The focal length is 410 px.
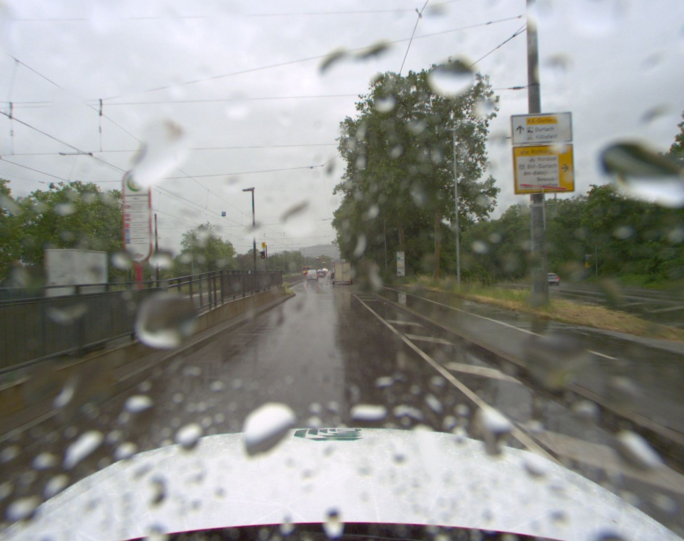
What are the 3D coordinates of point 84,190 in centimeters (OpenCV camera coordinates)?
(-3365, -1025, 5200)

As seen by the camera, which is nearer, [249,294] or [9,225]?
[249,294]

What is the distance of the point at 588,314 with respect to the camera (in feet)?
42.9

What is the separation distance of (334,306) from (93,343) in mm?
42681

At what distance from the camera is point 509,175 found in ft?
46.6

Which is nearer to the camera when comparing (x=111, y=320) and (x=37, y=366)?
(x=37, y=366)

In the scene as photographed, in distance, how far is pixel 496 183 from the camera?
1452 cm

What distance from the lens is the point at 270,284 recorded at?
20.8m

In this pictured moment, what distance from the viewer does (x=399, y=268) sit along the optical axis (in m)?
39.4

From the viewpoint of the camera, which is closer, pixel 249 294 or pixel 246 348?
pixel 246 348

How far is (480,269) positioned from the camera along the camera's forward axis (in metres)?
40.6

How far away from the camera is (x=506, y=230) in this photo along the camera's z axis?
1459 cm

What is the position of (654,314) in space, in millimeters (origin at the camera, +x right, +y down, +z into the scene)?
(10368, 1443, 14171)

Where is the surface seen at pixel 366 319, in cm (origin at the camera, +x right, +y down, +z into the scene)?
(226, 465, 3939)

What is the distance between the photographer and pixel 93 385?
4.98 metres

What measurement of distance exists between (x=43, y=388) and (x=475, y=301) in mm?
16417

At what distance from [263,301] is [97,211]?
4214cm

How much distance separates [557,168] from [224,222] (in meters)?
21.8

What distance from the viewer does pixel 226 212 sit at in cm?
2924

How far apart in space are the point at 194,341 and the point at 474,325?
266 inches

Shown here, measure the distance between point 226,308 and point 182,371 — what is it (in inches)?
235

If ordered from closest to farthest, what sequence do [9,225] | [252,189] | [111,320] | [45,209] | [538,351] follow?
[111,320]
[538,351]
[252,189]
[9,225]
[45,209]

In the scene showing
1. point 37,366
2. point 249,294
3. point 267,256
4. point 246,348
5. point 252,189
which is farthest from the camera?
point 267,256
